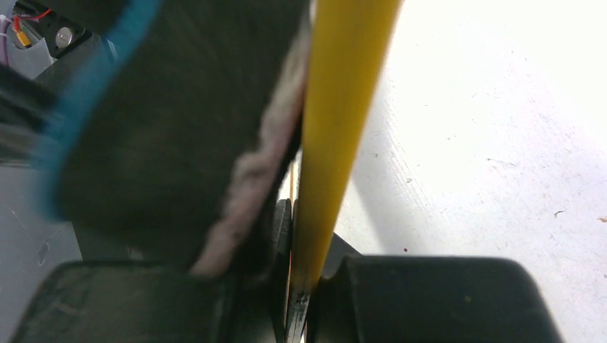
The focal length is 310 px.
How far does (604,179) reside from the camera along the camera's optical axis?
0.789 ft

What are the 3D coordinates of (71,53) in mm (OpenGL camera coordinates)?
(-317, 162, -424)

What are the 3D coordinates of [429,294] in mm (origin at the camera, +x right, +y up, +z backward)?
(13, -13, -32)

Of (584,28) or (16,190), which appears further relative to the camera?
(16,190)

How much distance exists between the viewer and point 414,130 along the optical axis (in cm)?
28.5

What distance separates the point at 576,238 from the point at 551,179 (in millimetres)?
49

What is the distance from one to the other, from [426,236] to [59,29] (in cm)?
53.9

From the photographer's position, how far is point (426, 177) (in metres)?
0.279

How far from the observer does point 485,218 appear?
0.262 metres

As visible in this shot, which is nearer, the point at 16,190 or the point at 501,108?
the point at 501,108

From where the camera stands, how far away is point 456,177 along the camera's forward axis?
10.69 inches

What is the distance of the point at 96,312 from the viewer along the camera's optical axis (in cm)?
3.1

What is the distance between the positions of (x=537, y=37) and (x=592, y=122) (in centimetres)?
8.3

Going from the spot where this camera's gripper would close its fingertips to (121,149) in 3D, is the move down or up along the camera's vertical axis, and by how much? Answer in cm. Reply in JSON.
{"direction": "up", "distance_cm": 2.1}

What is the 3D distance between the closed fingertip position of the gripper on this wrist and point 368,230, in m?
0.160

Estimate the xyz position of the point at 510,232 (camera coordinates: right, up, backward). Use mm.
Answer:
(174, -51, -256)

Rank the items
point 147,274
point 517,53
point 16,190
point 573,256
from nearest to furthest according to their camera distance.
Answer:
1. point 147,274
2. point 573,256
3. point 517,53
4. point 16,190

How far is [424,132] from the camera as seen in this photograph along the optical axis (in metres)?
0.283

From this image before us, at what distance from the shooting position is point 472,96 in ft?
0.896

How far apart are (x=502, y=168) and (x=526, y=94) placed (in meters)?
0.067

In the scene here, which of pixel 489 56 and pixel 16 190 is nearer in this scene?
pixel 489 56

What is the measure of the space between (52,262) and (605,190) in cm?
59.7

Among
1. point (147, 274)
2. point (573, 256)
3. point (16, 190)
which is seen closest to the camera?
point (147, 274)

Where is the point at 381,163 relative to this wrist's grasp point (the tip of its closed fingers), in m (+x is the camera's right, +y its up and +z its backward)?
(0.078, 0.025, -0.142)

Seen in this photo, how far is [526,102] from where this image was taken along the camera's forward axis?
26.0cm

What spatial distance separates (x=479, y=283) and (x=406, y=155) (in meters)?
0.266

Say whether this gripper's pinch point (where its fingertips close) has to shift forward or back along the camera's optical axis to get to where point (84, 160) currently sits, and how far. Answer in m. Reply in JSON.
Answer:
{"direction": "back", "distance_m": 0.109}
